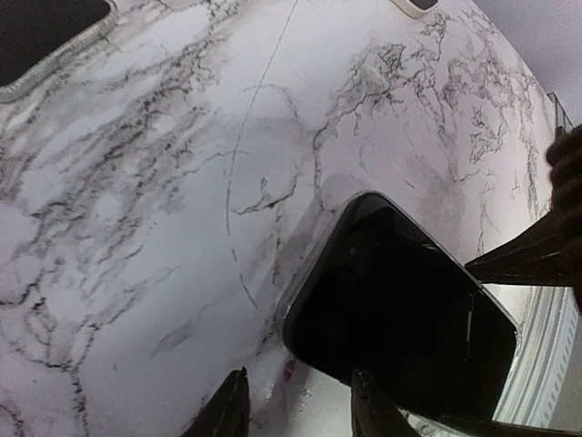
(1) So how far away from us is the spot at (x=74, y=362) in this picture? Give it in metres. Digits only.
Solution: 0.083
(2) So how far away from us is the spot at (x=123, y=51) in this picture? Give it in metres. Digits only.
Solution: 0.115
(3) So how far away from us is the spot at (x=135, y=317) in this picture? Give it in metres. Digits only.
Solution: 0.096
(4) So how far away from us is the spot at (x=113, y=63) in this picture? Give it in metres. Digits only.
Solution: 0.112
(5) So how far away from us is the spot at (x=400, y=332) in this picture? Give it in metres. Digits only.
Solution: 0.116
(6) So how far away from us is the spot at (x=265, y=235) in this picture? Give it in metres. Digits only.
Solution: 0.122
